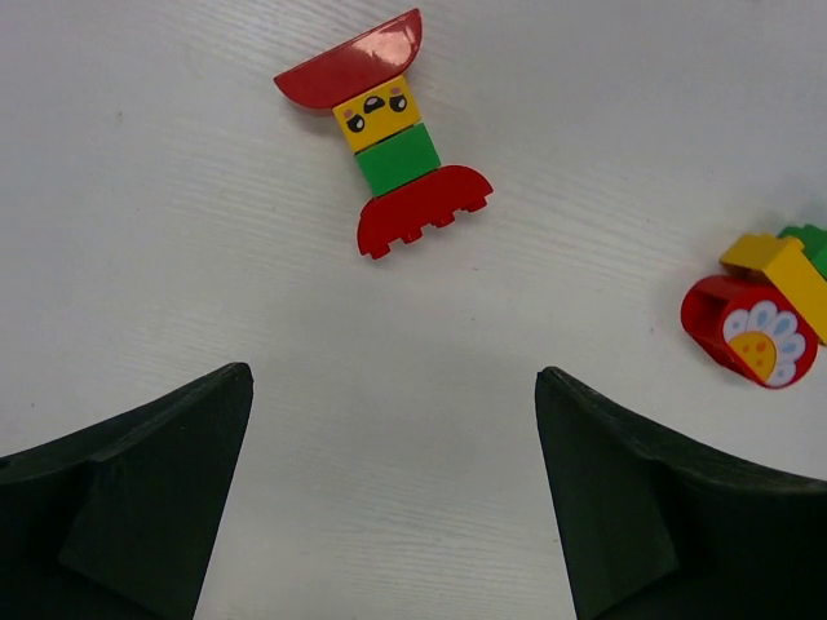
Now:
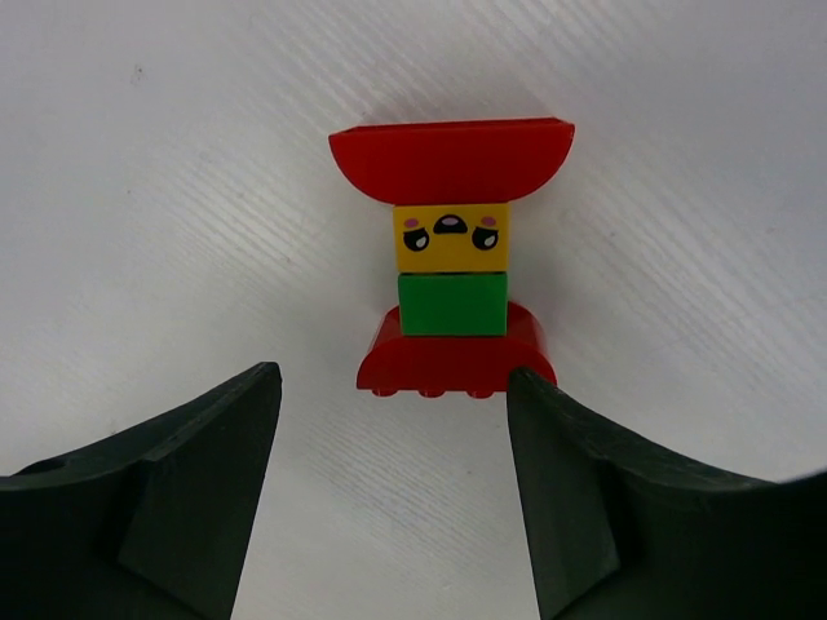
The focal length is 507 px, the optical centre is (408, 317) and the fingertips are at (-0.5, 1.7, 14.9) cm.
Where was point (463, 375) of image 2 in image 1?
[427, 209]
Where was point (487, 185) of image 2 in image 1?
[384, 67]
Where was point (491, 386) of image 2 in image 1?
[451, 209]
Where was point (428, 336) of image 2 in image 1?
[392, 190]
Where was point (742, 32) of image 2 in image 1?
out of view
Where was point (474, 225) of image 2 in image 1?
[387, 97]
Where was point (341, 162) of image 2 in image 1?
[287, 92]
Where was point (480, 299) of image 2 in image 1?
[414, 146]
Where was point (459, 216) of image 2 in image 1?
[376, 95]
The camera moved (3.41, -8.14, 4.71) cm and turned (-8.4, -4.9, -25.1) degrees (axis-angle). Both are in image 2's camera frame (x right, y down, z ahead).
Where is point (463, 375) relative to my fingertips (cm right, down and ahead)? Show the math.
Match in image 1: (427, 209)
Lens distortion: small
With the camera's turn undone = (427, 209) rotated by (8.4, 4.9, 25.1) degrees = (534, 158)
Parallax in y = 158 - 375 = -217 px
Pixels from centre = 158 - 317 = -159 px
Depth = (focal length * move down - pixels from centre * move ahead) / parallax = (507 * (-8.14) - (-159) * 4.71) / (-217) = (-4126.98 - (-748.89)) / (-217) = -3378.09 / (-217) = 15.6 cm
Right of the camera = (x - centre x) * depth / focal length = (463 - 408) * 15.6 / 507 = 1.7 cm
Down from the camera = (y - centre y) * depth / focal length = (375 - 317) * 15.6 / 507 = 1.8 cm
From the fingertips = (right, down, depth) - fingertips = (1.7, 1.8, 15.6) - (-0.5, 1.7, 14.9) = (2.2, 0.1, 0.7) cm
Between the fingers? maybe
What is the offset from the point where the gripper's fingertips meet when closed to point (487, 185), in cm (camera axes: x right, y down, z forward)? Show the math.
Match in image 1: (384, 67)
Lens distortion: small
With the camera's turn undone = (384, 67) rotated by (8.4, 4.9, 25.1) degrees = (562, -9)
Parallax in y = -9 - 185 = -194 px
Pixels from centre = -9 - 317 = -326 px
Depth = (focal length * move down - pixels from centre * move ahead) / parallax = (507 * (-8.14) - (-326) * 4.71) / (-194) = (-4126.98 - (-1535.46)) / (-194) = -2591.52 / (-194) = 13.4 cm
Right of the camera = (x - centre x) * depth / focal length = (487 - 408) * 13.4 / 507 = 2.1 cm
Down from the camera = (y - centre y) * depth / focal length = (185 - 317) * 13.4 / 507 = -3.5 cm
From the fingertips = (right, down, depth) - fingertips = (2.1, -3.5, 13.4) - (-0.5, 1.7, 14.9) = (2.6, -5.2, -1.5) cm
Between the fingers? no
